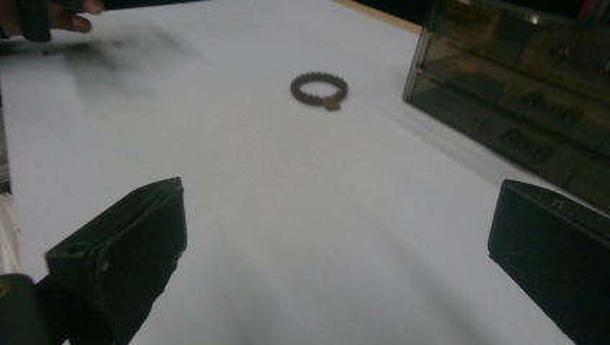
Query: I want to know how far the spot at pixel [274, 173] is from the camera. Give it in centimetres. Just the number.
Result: 22.8
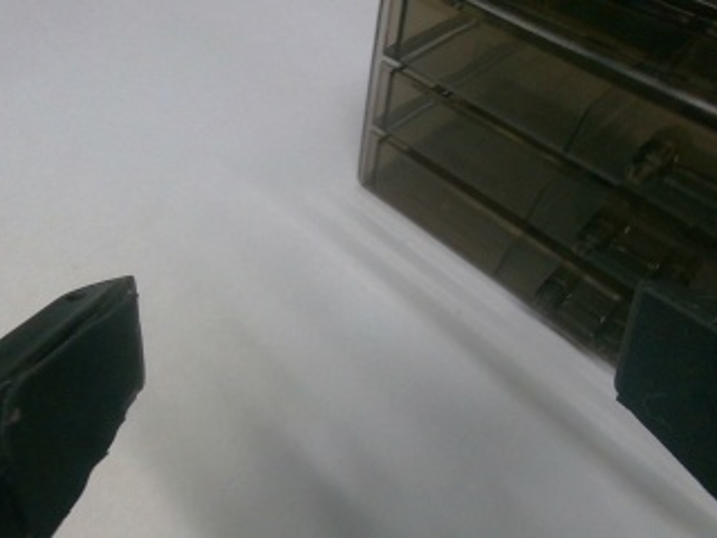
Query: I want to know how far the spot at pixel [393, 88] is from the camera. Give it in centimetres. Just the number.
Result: 19.7
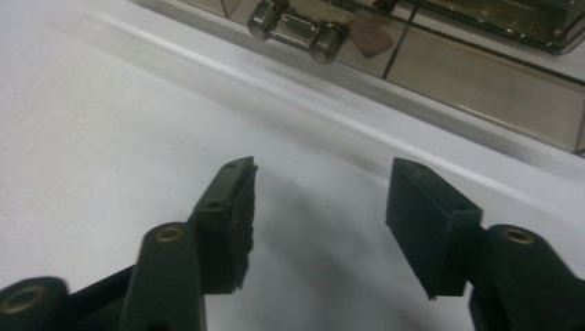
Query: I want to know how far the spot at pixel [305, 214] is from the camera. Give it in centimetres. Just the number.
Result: 12.2
